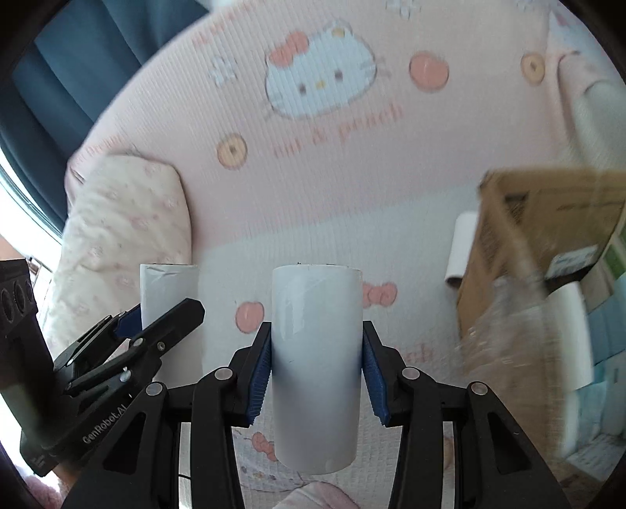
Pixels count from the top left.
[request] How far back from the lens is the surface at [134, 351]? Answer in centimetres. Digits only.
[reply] 10.5
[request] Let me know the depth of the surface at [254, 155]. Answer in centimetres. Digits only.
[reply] 37.9
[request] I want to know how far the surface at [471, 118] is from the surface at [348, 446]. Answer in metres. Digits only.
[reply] 0.416
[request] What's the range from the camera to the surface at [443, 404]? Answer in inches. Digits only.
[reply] 2.5
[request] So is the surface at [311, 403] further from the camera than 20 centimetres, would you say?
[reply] no
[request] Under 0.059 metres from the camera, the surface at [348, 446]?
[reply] no
